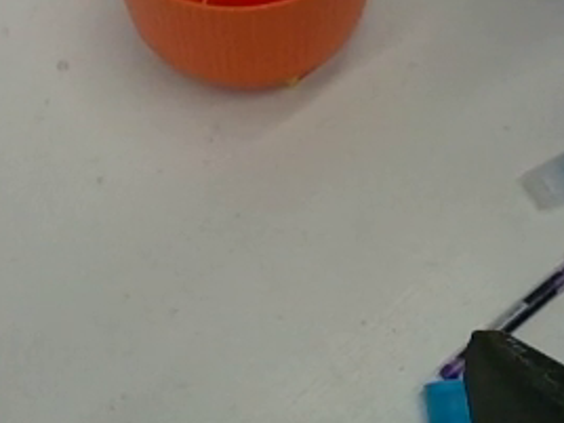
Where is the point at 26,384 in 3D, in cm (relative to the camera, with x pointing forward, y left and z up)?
(42.3, 13.5, -9.1)

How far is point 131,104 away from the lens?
49.0cm

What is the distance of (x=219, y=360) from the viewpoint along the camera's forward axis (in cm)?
42.8

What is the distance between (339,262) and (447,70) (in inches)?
5.44

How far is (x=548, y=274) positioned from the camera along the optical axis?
17.58 inches

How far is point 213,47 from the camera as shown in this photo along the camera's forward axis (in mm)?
433

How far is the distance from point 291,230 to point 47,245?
5.37 inches

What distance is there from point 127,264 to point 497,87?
0.24 meters

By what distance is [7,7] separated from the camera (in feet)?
1.70

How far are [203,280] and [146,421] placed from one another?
8.1 centimetres

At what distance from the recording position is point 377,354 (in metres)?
0.43

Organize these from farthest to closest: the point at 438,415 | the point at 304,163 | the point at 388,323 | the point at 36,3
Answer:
the point at 36,3, the point at 304,163, the point at 388,323, the point at 438,415

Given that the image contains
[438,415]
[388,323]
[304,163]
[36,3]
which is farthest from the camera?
[36,3]

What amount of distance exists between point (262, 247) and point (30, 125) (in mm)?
158

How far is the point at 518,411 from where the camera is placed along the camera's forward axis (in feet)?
0.40

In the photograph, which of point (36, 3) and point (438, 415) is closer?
point (438, 415)

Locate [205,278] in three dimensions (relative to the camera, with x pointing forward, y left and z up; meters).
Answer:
(0.446, 0.042, -0.037)

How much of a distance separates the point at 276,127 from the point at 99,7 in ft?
0.46

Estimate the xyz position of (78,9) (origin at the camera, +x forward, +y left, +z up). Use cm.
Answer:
(51.7, 12.8, 12.6)

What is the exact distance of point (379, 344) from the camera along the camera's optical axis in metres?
0.43

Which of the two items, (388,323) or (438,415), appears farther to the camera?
(388,323)

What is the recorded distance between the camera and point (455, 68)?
0.50m
